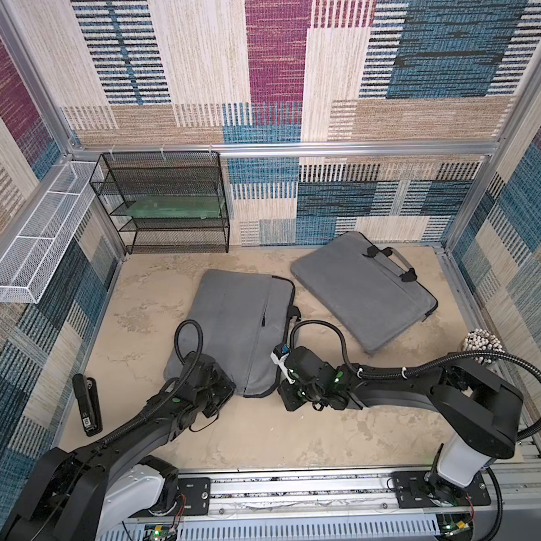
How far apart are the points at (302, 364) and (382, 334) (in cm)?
39.5
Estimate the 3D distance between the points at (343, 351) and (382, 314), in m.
0.35
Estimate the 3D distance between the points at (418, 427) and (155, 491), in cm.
61.5
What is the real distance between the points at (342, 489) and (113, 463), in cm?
52.9
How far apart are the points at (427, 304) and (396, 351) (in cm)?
18.6
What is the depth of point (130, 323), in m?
1.04
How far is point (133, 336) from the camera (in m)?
1.02
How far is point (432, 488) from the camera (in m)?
0.73
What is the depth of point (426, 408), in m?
0.53
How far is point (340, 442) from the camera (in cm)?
82.2
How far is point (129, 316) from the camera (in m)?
1.06
